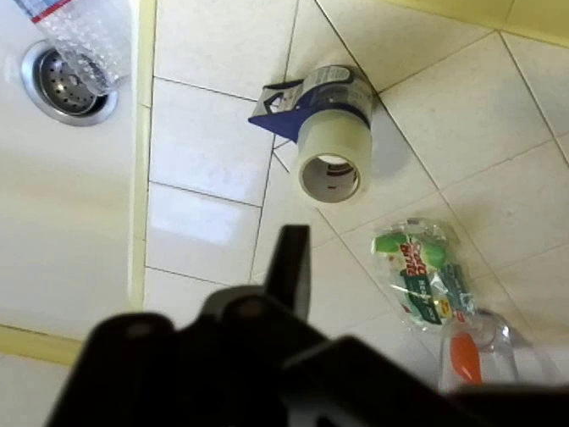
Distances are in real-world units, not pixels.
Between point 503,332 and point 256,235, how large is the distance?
27.2cm

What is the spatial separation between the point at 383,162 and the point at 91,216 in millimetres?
474

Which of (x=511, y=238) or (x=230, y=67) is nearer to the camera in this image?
(x=230, y=67)

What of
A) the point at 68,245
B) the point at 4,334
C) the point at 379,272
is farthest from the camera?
the point at 68,245

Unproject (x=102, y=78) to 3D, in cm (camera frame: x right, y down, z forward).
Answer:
(-20.3, -15.3, 71.9)

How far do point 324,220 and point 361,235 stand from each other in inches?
1.49

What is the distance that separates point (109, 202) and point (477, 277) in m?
0.49

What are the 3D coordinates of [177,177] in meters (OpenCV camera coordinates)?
(-0.098, -0.034, 0.593)

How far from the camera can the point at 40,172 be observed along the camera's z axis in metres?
0.85

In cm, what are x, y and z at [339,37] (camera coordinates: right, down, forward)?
(4.4, -13.8, 47.8)

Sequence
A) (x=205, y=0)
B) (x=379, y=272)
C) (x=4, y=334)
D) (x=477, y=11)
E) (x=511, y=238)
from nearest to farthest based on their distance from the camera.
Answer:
(x=477, y=11)
(x=205, y=0)
(x=511, y=238)
(x=379, y=272)
(x=4, y=334)

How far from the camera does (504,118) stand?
0.49 m

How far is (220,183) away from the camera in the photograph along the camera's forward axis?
587 millimetres

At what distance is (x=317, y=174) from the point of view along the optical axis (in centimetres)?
45.7

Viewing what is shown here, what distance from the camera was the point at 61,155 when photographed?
0.83 metres

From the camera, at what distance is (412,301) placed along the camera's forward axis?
0.59 m

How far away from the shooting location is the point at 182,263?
65.8cm

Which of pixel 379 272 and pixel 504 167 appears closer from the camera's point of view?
pixel 504 167

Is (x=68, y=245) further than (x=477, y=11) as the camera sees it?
Yes

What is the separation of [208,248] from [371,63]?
0.26 meters

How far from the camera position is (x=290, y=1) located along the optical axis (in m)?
0.47

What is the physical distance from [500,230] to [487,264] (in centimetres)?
4.4

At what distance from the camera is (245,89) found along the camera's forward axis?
0.52 meters
